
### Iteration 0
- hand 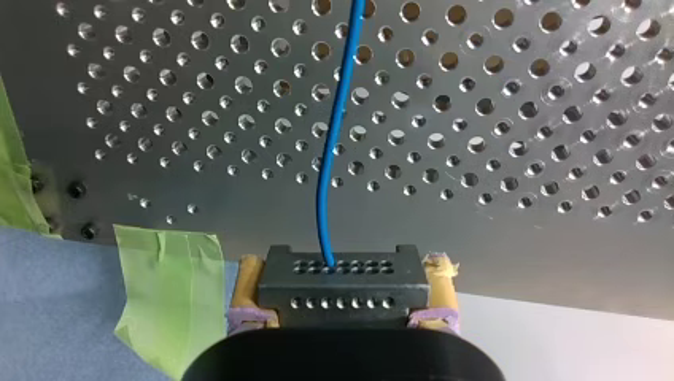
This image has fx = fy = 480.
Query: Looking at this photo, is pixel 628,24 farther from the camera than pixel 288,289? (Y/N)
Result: Y.

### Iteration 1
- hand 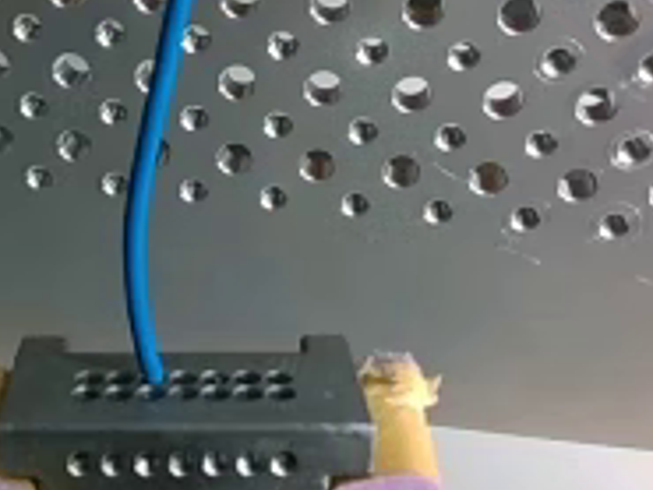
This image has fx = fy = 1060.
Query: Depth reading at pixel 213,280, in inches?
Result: About 10.9 inches from the camera.
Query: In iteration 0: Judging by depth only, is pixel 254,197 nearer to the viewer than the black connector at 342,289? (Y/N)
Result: N.
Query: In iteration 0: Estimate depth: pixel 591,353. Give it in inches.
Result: Depth: 11.8 inches.

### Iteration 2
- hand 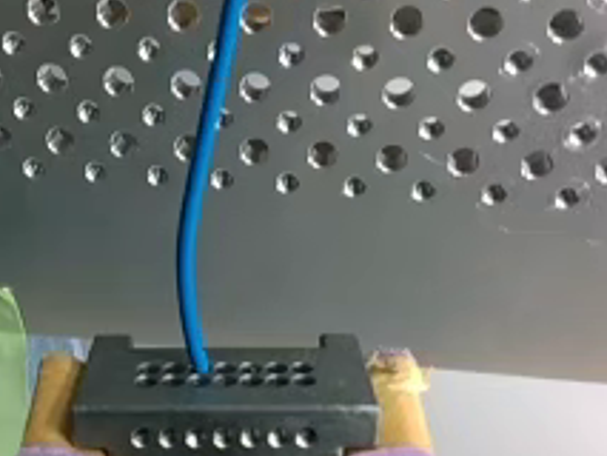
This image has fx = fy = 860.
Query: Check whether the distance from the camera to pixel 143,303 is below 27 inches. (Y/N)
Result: Y.
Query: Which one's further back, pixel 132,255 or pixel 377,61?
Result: My answer is pixel 132,255.

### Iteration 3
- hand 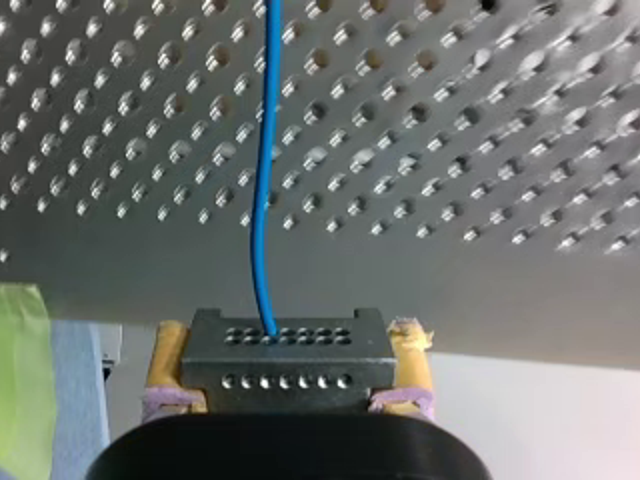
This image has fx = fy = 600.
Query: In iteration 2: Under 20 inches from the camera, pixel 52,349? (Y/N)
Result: Y.

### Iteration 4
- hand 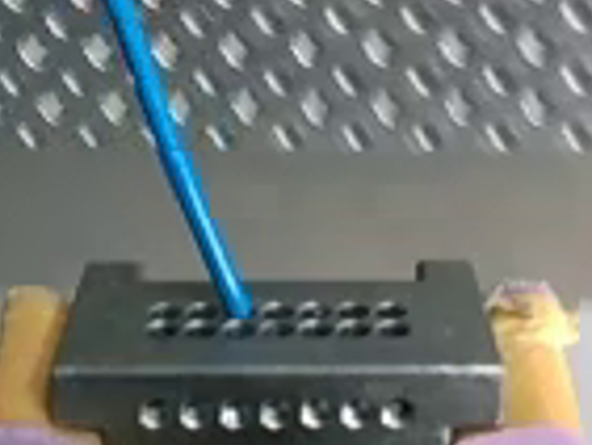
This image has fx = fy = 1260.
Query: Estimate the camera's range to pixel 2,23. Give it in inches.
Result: 13.9 inches or so.
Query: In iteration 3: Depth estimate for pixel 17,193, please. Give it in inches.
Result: About 11.0 inches from the camera.

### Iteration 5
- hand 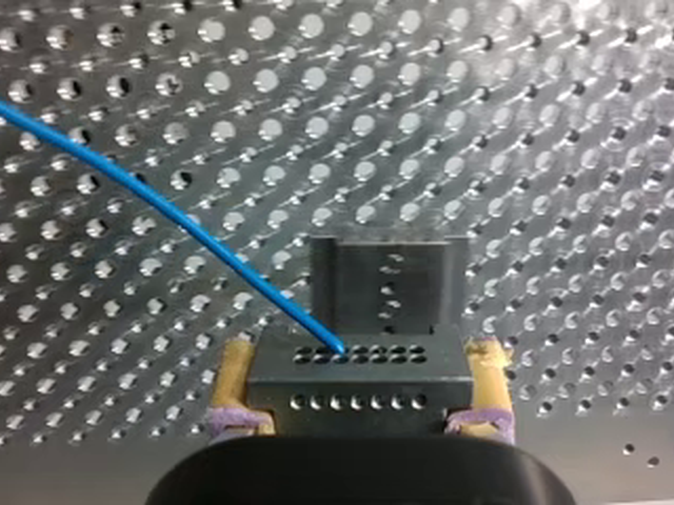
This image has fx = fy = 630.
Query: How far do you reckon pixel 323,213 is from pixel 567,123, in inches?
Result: Roughly 4.4 inches in a straight line.
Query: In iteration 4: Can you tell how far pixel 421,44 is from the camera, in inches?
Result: Roughly 12.8 inches.
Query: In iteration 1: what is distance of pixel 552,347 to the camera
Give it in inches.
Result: 11.1 inches, roughly.
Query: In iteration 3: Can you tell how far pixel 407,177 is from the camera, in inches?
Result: Looks like 10.1 inches.
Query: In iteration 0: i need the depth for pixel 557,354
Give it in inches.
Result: Depth: 12.0 inches.
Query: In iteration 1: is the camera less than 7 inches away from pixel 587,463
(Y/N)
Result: N.
